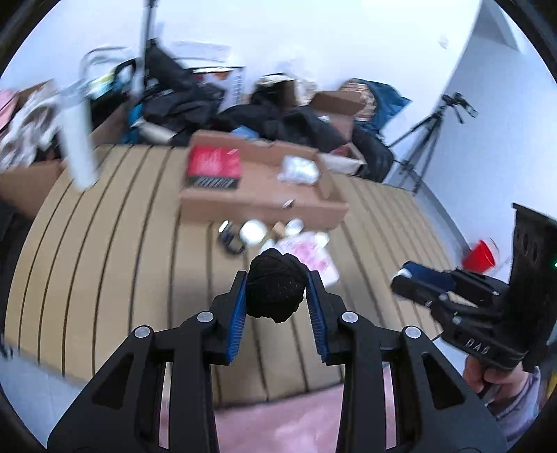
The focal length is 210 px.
Point to the slatted table, then give the depth in centimetres. -> (x=104, y=243), 26.6 centimeters
